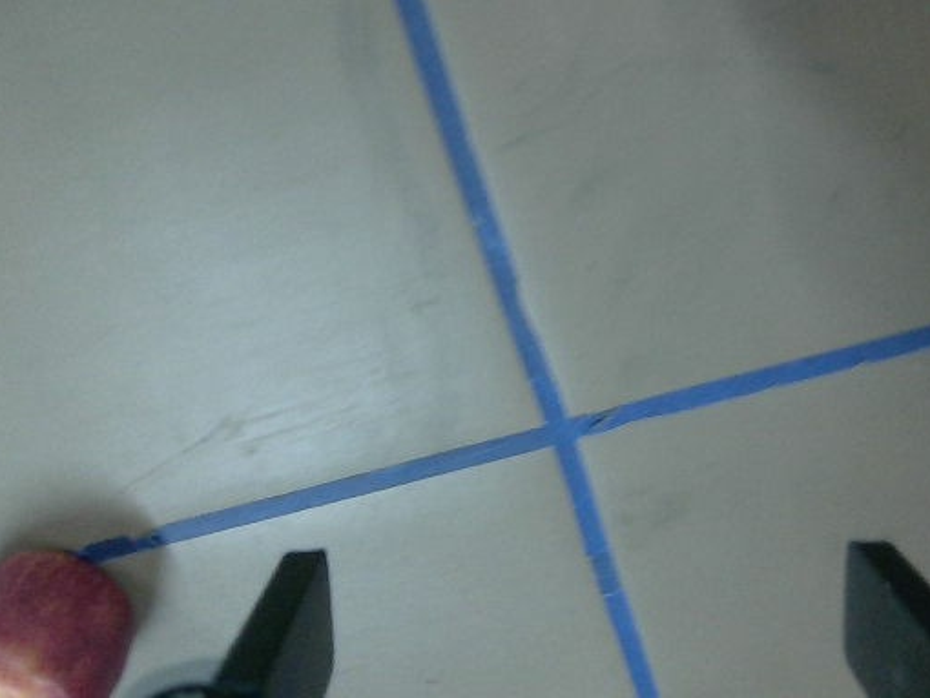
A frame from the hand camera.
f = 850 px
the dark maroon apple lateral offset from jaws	Left: 195 mm.
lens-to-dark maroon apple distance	320 mm.
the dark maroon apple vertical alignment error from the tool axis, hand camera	Down: 100 mm.
